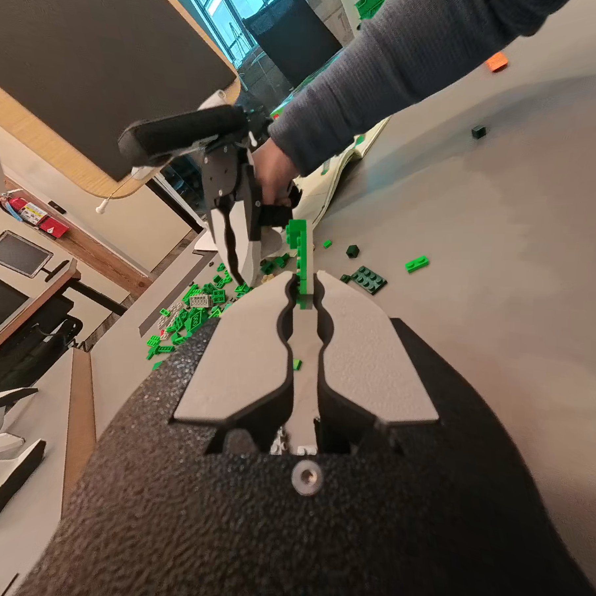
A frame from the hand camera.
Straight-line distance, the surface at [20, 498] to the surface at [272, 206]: 37.7cm.
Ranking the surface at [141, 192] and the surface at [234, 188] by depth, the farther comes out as the surface at [141, 192].
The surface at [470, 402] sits 6.7cm from the camera.
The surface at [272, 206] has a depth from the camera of 29.0cm.
